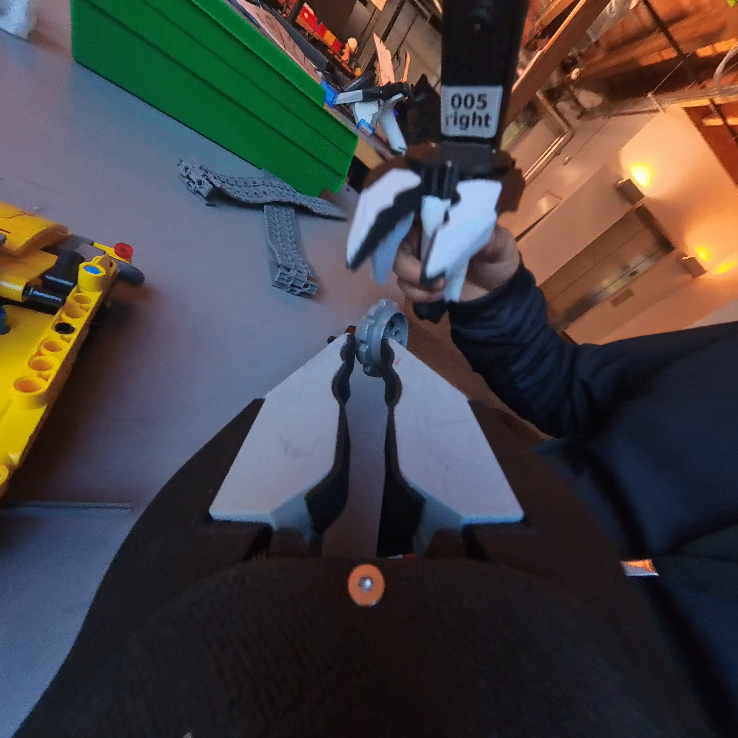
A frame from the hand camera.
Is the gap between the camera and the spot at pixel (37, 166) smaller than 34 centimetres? yes
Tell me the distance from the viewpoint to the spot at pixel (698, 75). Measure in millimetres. about 3654 millimetres
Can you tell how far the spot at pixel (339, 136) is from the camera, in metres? about 0.396 metres
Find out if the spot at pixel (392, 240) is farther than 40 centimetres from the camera no
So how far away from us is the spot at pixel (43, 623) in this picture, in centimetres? about 9.1 centimetres
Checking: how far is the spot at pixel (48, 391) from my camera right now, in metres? about 0.094 metres
